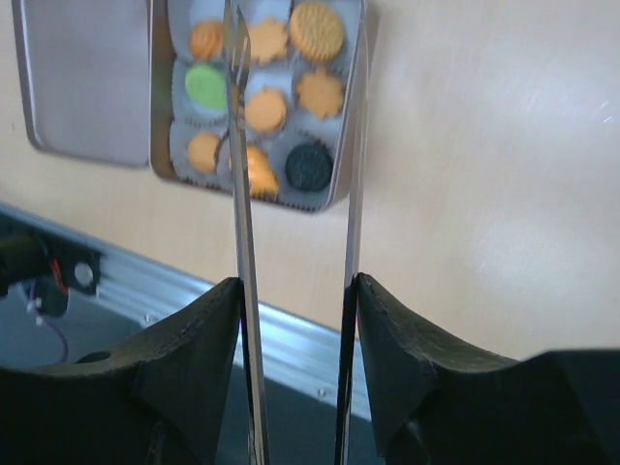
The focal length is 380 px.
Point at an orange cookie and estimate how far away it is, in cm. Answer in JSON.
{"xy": [317, 29], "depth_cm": 31.6}
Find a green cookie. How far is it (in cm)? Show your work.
Location: (205, 86)
Endpoints: (205, 64), (205, 107)
Size in pixels = 107 − 64 = 43 px
Real size ≈ 3.8 cm
Depth = focal length × real size / size in pixels = 380 × 3.8 / 43 = 33.6 cm
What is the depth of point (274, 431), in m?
0.464
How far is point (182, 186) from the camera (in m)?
0.421
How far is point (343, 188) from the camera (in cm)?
35.2
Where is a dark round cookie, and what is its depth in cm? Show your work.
Location: (308, 162)
Endpoints: (309, 142), (309, 191)
Size in pixels = 191 − 142 = 49 px
Real size ≈ 4.4 cm
Depth = focal length × real size / size in pixels = 380 × 4.4 / 49 = 34.1 cm
